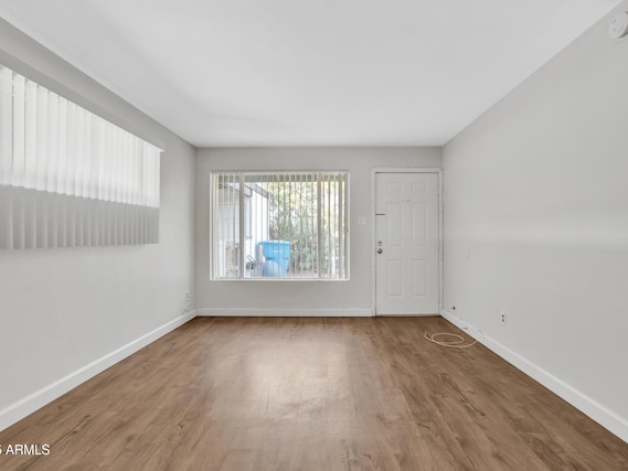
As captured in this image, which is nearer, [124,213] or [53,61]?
[53,61]

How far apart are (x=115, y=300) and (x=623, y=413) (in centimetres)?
376

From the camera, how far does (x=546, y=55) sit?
8.60 ft

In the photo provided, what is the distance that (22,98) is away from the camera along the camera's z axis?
2293mm

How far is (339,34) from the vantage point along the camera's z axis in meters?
2.37

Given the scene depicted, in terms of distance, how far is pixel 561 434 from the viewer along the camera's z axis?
2.07 meters

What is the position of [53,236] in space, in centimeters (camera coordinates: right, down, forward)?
(-176, 1, 255)

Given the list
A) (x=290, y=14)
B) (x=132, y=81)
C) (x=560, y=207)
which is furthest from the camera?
(x=132, y=81)

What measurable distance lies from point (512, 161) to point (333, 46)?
6.26 feet

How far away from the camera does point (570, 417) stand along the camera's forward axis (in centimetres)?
225

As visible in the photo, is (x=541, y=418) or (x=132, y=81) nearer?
(x=541, y=418)

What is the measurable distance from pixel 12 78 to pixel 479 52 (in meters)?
2.99

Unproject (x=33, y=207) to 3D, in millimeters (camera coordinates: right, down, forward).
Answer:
(-1766, -174, 2379)

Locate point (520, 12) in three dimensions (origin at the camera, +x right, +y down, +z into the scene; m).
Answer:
(1.21, -1.30, 2.12)

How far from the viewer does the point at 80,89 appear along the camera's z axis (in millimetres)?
2907

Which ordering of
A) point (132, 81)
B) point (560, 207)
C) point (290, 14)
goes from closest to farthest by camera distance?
1. point (290, 14)
2. point (560, 207)
3. point (132, 81)

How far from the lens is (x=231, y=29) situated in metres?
2.33

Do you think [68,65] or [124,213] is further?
[124,213]

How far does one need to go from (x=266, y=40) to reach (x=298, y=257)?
320cm

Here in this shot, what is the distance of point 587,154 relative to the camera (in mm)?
2328

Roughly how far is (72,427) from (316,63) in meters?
2.87

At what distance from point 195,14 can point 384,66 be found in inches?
53.9

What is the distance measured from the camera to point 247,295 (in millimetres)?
5213
